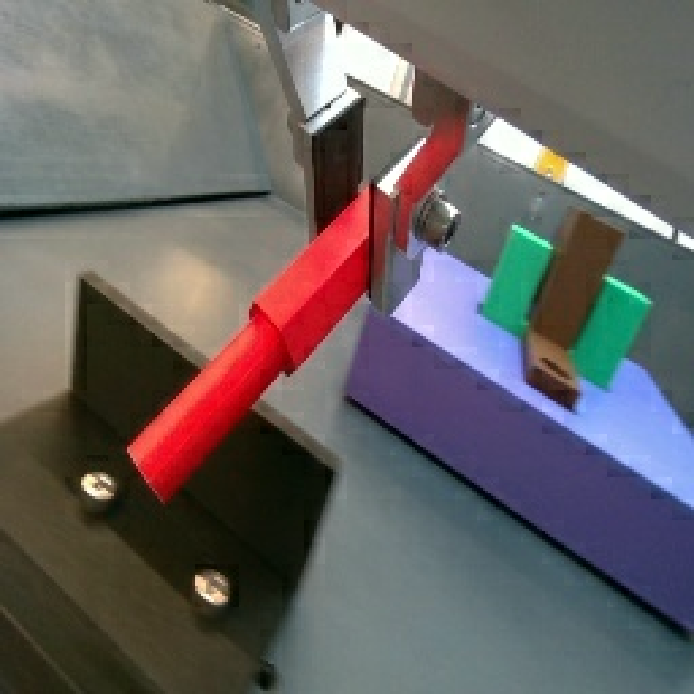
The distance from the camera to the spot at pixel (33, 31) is 32 centimetres.
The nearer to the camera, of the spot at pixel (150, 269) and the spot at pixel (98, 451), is the spot at pixel (98, 451).
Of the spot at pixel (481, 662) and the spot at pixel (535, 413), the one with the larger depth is the spot at pixel (535, 413).
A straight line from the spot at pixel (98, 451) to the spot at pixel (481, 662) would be 17 centimetres long.
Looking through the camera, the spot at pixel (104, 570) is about 13 centimetres away.
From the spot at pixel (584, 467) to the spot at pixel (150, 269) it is 30 centimetres.
